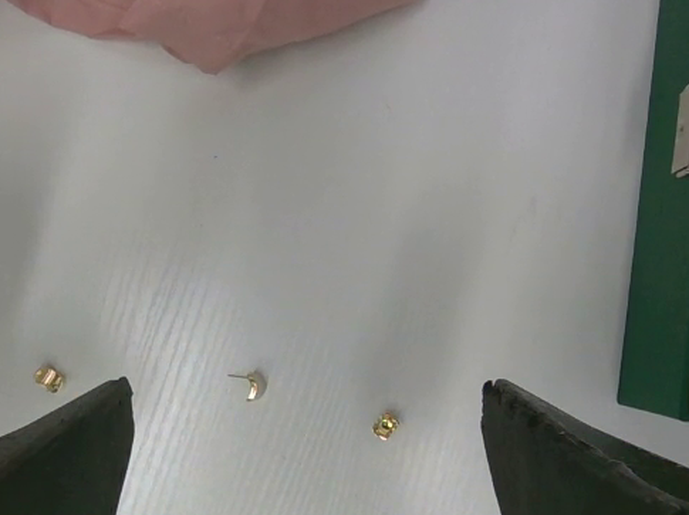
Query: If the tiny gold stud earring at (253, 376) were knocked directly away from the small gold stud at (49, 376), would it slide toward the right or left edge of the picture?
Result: right
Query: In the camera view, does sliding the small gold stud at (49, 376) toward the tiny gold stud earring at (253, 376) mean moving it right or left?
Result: right
